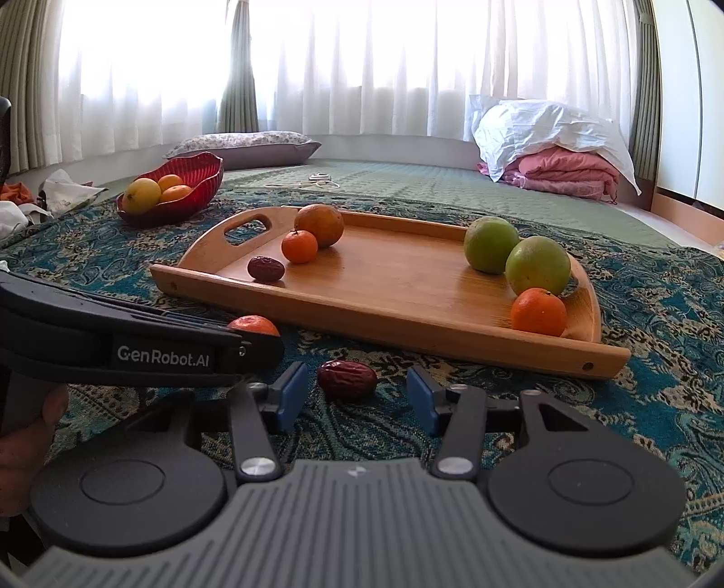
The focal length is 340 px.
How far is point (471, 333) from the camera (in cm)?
19.2
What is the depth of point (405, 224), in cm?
42.8
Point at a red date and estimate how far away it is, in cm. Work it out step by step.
Position in the image: (346, 379)
Edge pixels: (316, 378), (376, 384)
Apparent span = sqrt((376 - 316)**2 + (384 - 378)**2) = 60 px
Physical span ~ 3.2 cm
Distance = focal length * physical span / apparent span = 340 * 3.2 / 60 = 18.1 cm
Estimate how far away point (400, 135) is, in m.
1.59
